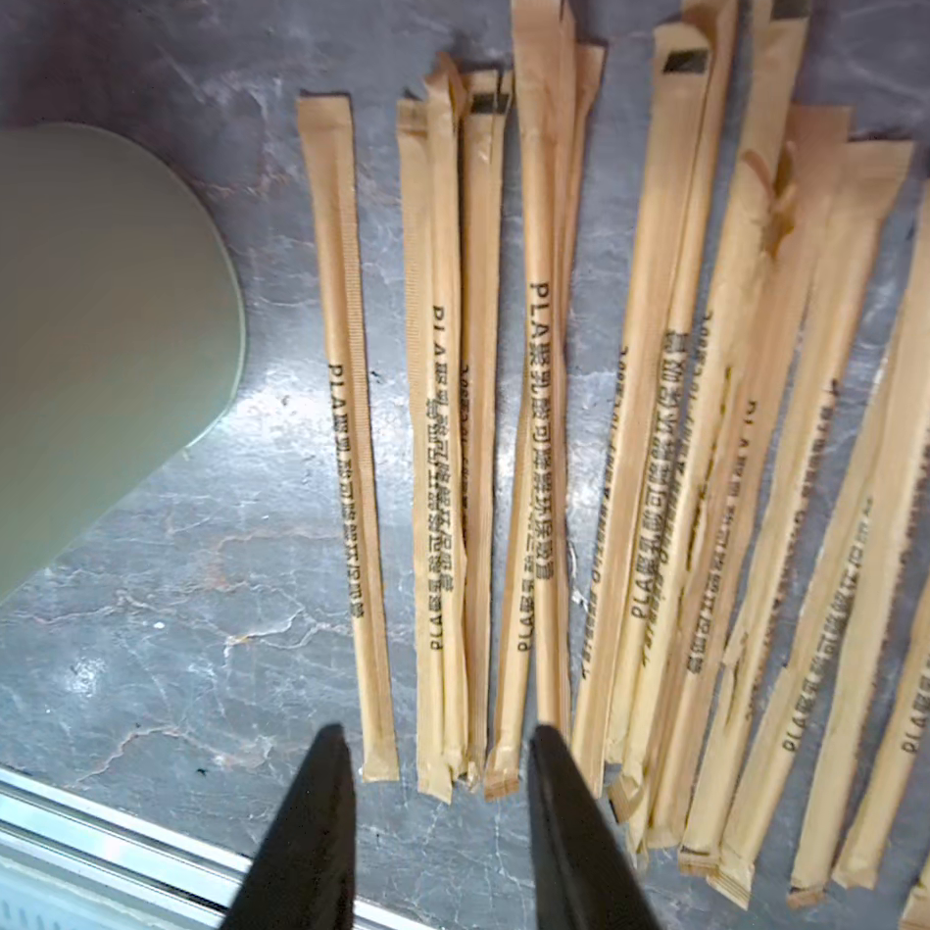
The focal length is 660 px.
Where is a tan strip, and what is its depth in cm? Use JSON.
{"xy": [322, 110], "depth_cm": 18.3}
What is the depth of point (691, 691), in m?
0.221
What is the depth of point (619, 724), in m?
0.234
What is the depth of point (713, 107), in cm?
16.1
